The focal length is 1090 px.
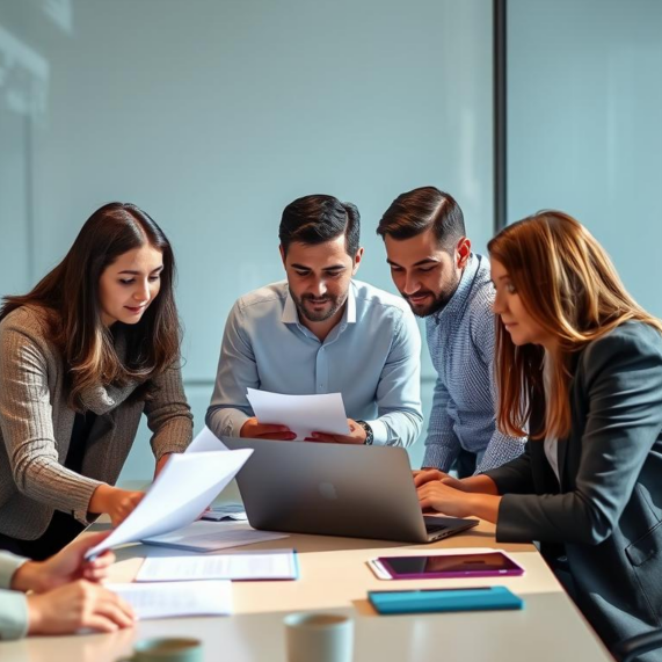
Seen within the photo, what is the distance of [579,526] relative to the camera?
1905 millimetres

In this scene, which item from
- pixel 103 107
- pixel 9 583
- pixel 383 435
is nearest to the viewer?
pixel 9 583

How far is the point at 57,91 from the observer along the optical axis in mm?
4488

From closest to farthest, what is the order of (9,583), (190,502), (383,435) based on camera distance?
(9,583) < (190,502) < (383,435)

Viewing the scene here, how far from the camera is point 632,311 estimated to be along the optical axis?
2.08 meters

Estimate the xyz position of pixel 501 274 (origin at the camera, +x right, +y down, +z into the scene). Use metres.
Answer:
(0.33, -0.11, 2.14)

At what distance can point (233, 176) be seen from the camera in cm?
452

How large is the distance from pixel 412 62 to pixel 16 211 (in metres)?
1.74

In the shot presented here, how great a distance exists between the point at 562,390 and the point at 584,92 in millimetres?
2762

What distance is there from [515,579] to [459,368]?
4.03 ft

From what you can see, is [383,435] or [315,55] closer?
[383,435]

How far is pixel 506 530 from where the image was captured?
1.97 m

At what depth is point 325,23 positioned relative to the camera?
4.48 metres

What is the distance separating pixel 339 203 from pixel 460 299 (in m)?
0.42

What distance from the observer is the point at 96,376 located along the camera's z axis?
2481 millimetres

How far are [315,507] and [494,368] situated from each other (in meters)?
0.58

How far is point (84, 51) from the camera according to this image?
447 centimetres

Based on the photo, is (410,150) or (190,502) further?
(410,150)

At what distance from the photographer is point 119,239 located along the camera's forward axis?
254 cm

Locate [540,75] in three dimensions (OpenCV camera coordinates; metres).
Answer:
(0.85, -1.03, 4.50)

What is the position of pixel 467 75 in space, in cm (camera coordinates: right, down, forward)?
(56, -104, 450)

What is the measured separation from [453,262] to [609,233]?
1820 millimetres

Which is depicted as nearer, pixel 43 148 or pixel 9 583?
pixel 9 583
